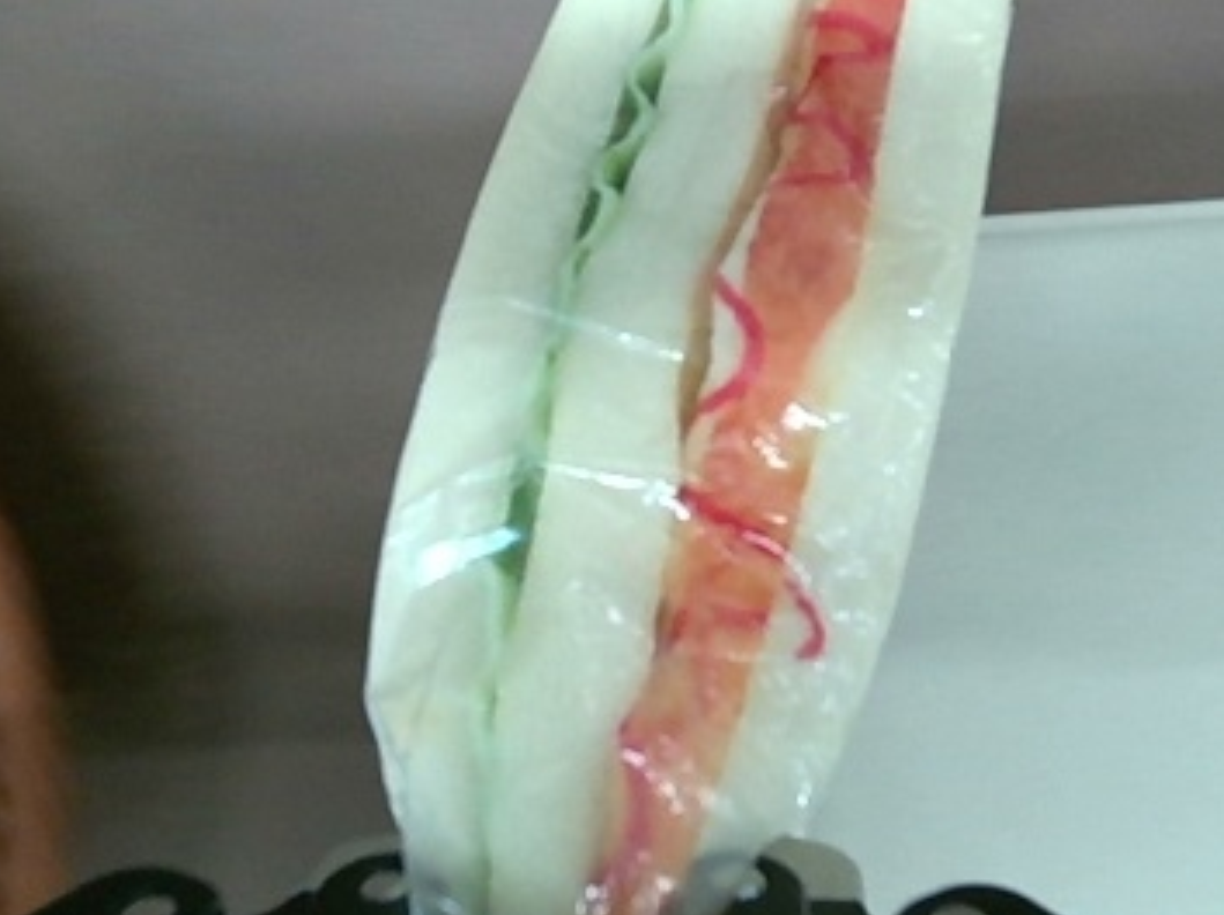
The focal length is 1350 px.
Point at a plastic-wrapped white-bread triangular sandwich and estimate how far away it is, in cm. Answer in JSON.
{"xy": [670, 434], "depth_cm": 11.4}
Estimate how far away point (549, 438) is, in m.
0.115
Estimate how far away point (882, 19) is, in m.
0.130
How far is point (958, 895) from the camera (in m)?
0.114
